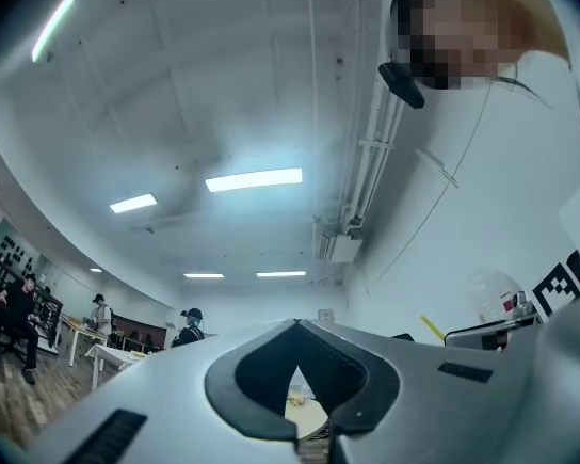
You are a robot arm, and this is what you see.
Give me the range from the camera to pixel 226,165. Answer: 8.5 ft.
Give me the range from the camera to pixel 178,234. Answer: 12.2 ft.
Give me the range from the camera to pixel 237,315. Answer: 15.5 ft.
Give me the range from the camera to pixel 299,133. Answer: 7.3 ft.
Give me the range from the camera to pixel 199,191. Answer: 9.6 ft.
Give me the range from the camera to pixel 253,192. Answer: 9.8 ft.
Depth to pixel 321,161, please. Answer: 8.3 ft.
